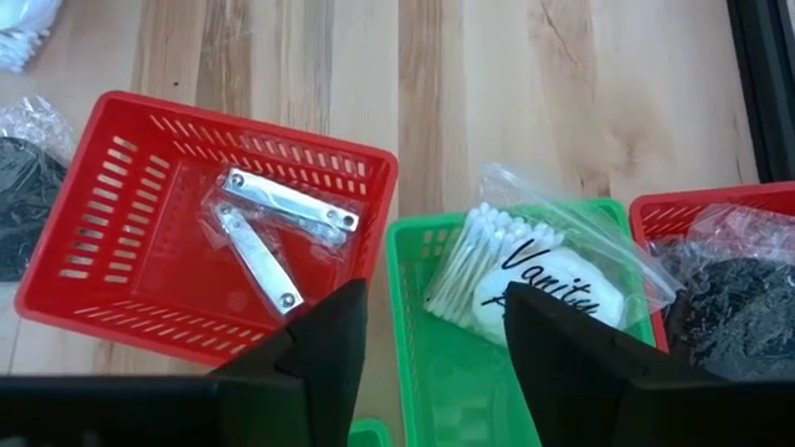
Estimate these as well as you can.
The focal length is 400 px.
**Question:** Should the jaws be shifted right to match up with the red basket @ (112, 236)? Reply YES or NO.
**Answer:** NO

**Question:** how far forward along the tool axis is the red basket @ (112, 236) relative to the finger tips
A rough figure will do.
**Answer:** Looks like 4 inches.

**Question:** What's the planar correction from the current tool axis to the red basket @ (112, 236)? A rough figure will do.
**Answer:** Shift 6 inches to the left and 1 inch down.

